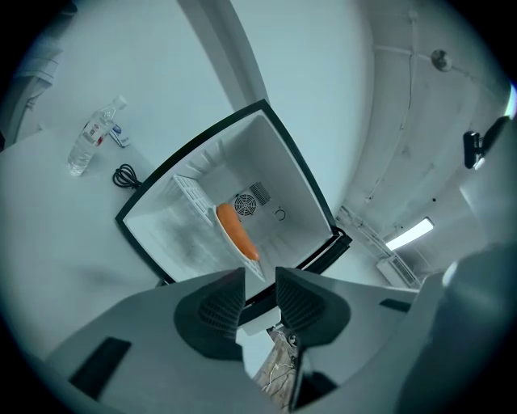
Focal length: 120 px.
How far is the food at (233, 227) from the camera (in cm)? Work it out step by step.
Actual size ≈ 15.6 cm
Endpoints: (221, 205), (252, 260)
Apparent size = √((252 - 221)² + (260 - 205)²) = 63 px
Distance from the camera = focal length · actual size / apparent size = 120 · 15.6 / 63 = 29.7 cm
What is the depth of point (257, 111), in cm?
22.5
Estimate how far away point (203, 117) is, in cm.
53.5
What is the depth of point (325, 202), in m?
0.297
